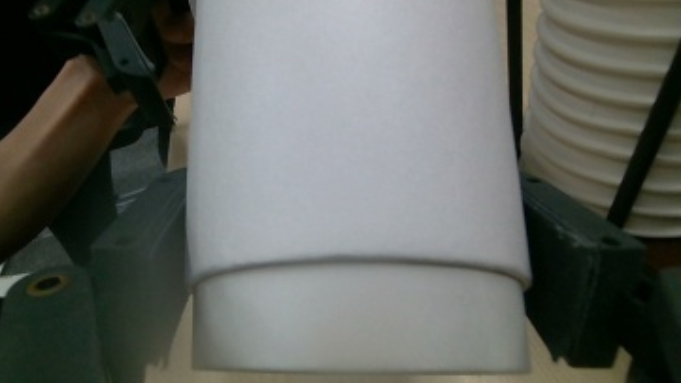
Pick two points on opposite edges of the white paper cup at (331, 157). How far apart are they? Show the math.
Actual span ≈ 5.6 cm
Opposite edges: (189, 157), (514, 157)
Span in the image = 514 − 189 = 325 px
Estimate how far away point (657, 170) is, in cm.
15.3
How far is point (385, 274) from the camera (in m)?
0.054
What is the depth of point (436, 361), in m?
0.055
